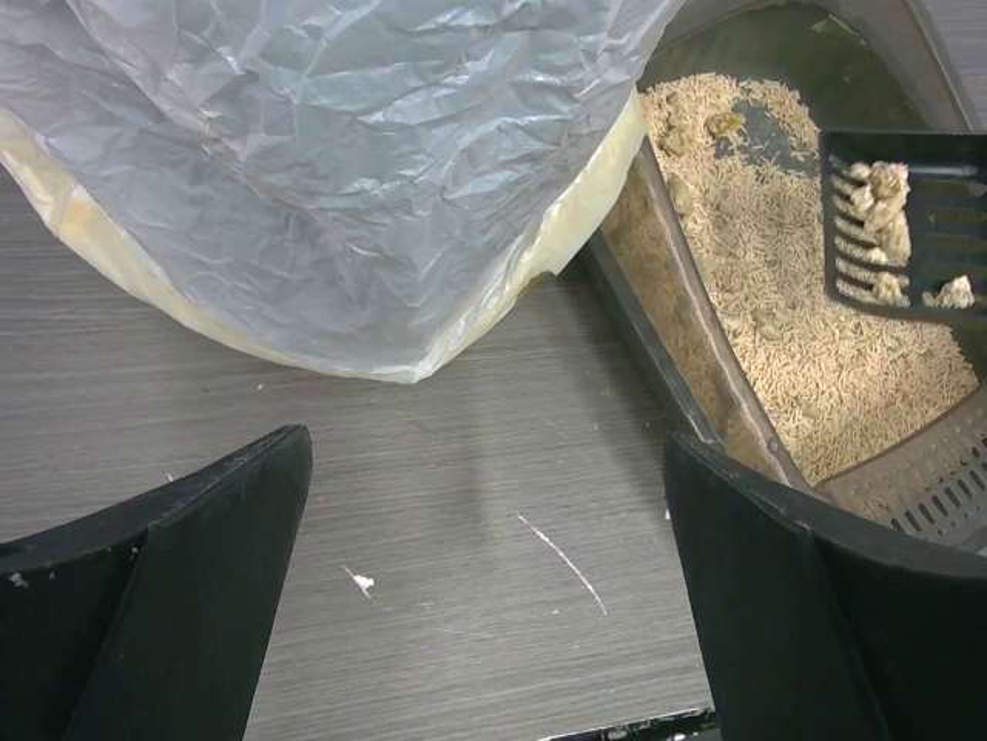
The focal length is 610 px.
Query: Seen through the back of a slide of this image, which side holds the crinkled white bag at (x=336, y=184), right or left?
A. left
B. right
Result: B
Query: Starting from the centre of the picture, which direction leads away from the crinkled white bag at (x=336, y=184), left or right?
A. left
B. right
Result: B
